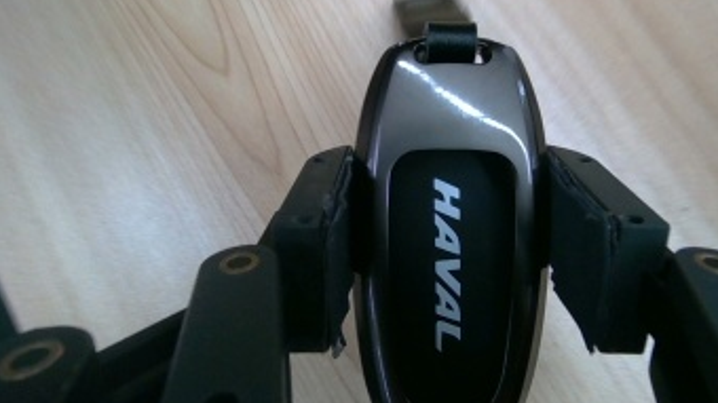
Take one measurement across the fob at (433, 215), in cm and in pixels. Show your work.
Real span ≈ 3.3 cm
Endpoints: (357, 215), (539, 215)
Span in the image = 539 - 357 = 182 px
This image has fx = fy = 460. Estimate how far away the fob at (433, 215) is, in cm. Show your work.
Distance from the camera = focal length · real span / span in the image = 460 · 3.3 / 182 = 8.3 cm
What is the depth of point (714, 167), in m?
0.147
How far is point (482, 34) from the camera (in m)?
0.155
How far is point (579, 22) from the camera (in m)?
0.154
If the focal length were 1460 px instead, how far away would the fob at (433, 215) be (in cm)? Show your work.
Distance from the camera = focal length · real span / span in the image = 1460 · 3.3 / 182 = 26.5 cm
